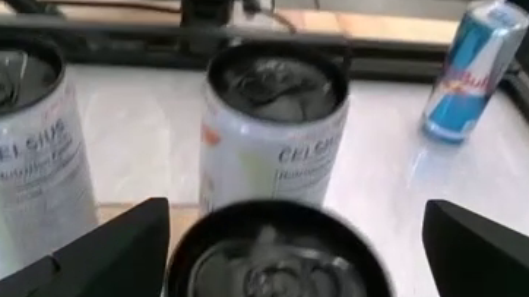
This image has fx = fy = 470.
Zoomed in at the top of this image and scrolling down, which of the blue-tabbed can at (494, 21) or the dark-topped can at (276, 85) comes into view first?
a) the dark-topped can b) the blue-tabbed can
b)
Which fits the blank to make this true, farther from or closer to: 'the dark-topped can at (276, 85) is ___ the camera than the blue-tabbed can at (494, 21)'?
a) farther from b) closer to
b)
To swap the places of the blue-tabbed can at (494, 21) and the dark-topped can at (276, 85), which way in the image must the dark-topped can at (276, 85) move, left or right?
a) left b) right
b)
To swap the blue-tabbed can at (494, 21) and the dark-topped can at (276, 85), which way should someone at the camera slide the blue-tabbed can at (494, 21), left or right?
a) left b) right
a)
